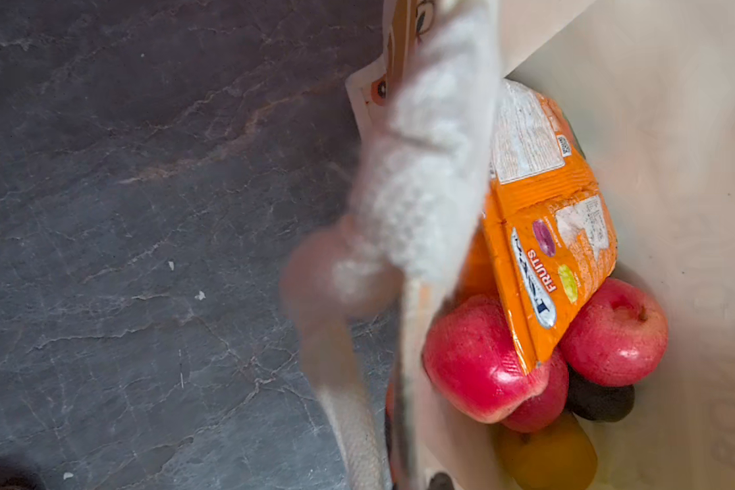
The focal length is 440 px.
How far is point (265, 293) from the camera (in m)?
0.33
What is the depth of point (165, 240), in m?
0.32
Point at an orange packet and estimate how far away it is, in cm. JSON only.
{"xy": [541, 260], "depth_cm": 21.1}
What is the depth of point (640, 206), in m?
0.28
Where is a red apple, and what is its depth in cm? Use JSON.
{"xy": [612, 345], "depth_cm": 26.6}
